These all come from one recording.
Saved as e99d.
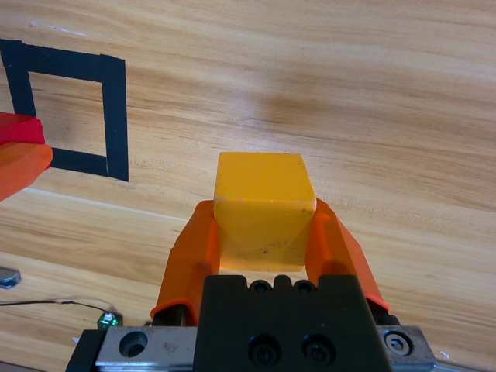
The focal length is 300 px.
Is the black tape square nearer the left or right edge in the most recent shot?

Left.

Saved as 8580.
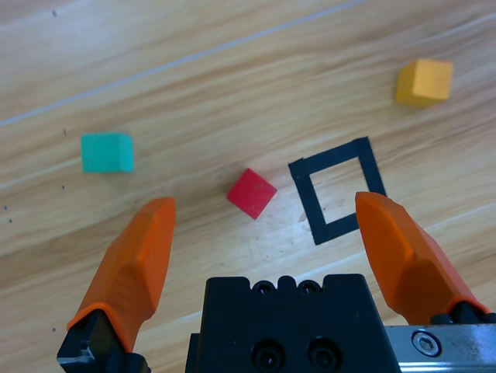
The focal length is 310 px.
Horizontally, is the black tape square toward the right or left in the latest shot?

Right.

